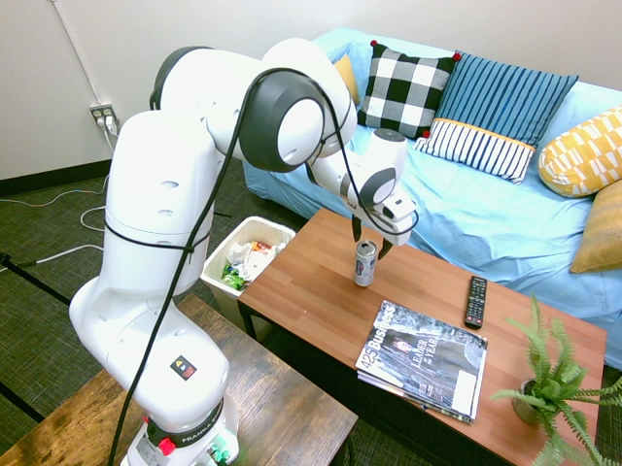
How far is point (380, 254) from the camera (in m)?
0.989
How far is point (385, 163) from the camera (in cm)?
77.1
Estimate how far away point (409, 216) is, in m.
0.880
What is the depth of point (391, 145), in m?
0.770
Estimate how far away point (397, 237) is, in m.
0.887
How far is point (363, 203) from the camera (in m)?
0.771
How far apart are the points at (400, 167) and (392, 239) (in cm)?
18.1
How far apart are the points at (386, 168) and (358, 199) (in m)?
0.084
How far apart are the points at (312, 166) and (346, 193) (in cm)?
9.1
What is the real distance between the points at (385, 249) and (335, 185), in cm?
26.4
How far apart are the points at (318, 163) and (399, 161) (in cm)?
17.0
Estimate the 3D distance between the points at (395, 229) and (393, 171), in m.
0.162
